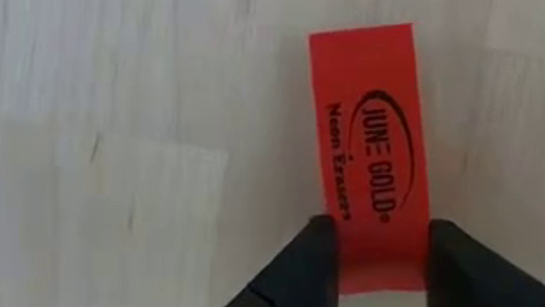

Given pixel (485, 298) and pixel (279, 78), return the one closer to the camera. pixel (485, 298)
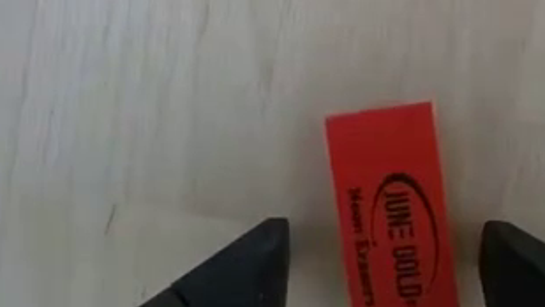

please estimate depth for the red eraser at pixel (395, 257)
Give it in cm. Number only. 9.8
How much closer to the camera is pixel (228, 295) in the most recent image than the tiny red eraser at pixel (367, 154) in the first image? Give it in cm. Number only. 2.7
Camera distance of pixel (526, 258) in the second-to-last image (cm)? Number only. 11.0
